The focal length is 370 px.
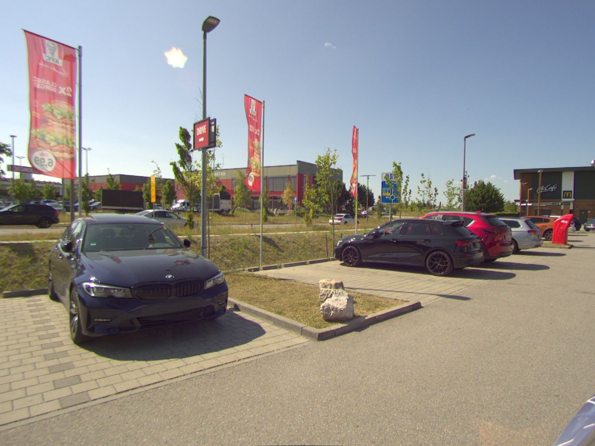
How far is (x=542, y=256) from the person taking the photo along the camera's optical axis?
43.8 feet

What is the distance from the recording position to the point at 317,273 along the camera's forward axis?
31.5 feet

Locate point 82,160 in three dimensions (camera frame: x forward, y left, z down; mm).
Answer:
(11706, 6762, -1914)

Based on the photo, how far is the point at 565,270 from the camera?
9883 millimetres

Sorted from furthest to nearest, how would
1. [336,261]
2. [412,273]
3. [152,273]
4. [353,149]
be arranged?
[353,149] → [336,261] → [412,273] → [152,273]

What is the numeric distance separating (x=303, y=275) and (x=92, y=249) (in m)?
4.84

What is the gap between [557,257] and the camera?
43.4 ft

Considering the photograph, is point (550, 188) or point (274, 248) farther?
point (550, 188)

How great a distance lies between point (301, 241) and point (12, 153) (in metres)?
14.5

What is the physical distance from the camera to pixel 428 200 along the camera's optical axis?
29.3 m

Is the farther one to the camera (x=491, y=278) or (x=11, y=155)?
(x=11, y=155)

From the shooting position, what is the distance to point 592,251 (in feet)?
49.7

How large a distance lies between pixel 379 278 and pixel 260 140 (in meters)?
10.2

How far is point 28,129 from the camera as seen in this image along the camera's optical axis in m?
10.5

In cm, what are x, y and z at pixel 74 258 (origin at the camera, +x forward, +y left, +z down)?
(500, 298, 46)

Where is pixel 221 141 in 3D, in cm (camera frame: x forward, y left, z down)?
(1352, 277, -288)

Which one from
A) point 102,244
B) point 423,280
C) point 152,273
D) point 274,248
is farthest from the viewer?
point 274,248

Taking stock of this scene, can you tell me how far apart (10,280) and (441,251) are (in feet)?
42.6

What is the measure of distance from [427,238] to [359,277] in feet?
6.95

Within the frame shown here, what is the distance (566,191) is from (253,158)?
6713 cm

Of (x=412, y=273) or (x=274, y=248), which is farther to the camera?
(x=274, y=248)

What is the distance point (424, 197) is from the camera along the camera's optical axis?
1168 inches

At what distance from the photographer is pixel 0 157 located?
32.2 feet
